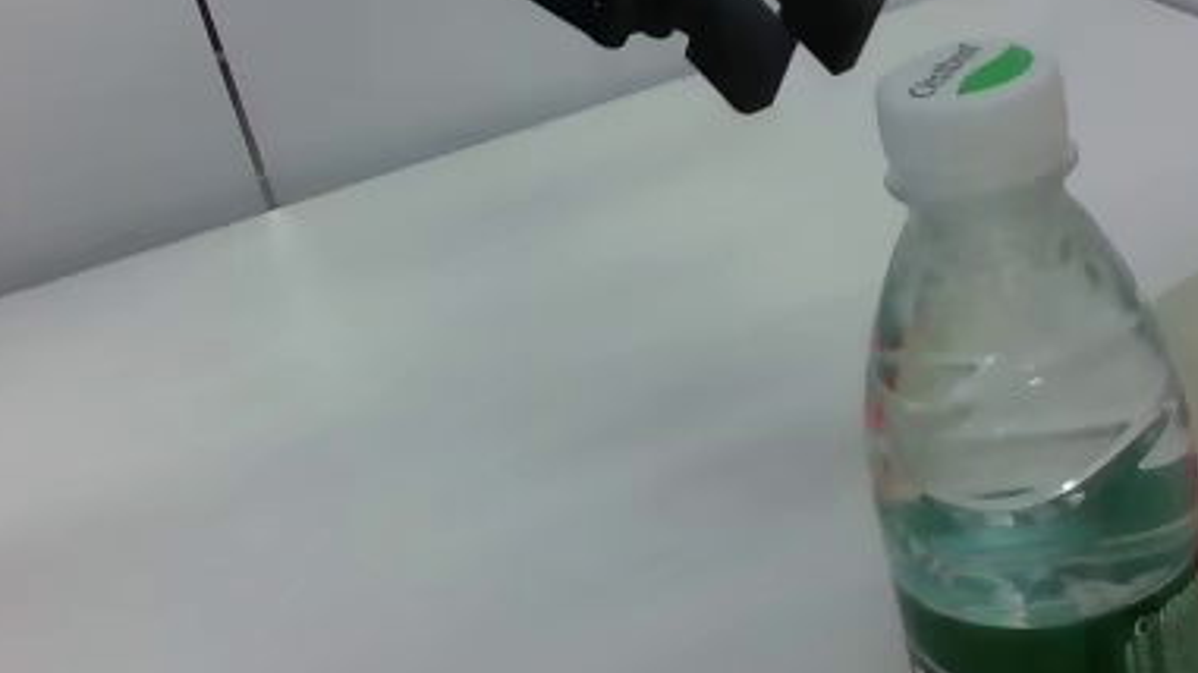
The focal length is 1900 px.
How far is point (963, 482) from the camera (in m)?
0.34
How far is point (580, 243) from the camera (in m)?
0.76
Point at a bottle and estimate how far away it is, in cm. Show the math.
Position in the image: (1032, 467)
Endpoints: (885, 533), (1197, 470)
Span in pixels = sqrt((1197 - 885)^2 + (533 - 470)^2) = 318 px
True span ≈ 5.8 cm
Distance = focal length * true span / span in pixels = 1900 * 5.8 / 318 = 34.7 cm
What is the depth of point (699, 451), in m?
0.59
